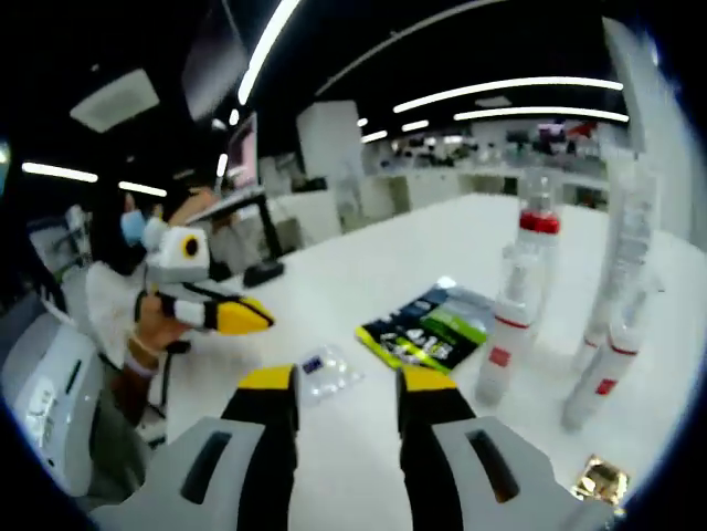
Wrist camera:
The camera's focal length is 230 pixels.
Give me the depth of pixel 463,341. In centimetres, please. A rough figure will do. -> approximately 17cm
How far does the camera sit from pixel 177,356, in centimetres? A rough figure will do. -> approximately 20cm
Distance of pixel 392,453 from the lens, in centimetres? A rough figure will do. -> approximately 10cm
